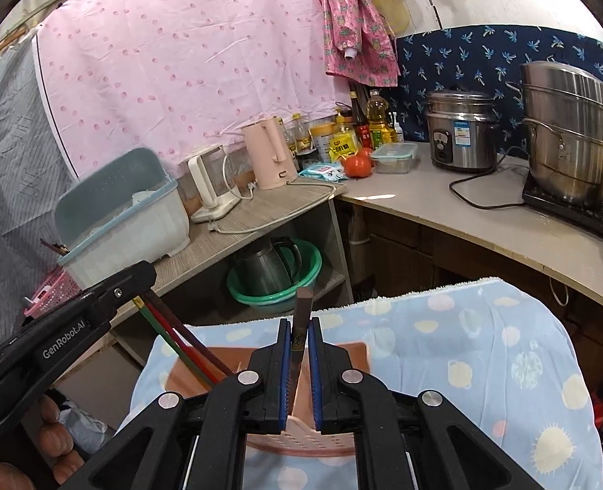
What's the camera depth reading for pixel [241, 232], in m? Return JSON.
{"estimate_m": 0.643}
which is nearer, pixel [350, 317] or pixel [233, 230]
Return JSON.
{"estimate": "pixel [350, 317]"}
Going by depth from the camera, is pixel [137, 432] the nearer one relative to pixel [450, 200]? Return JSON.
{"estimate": true}
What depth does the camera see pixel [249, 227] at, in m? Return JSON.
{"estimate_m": 0.665}
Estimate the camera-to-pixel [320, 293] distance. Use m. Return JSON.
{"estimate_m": 0.899}
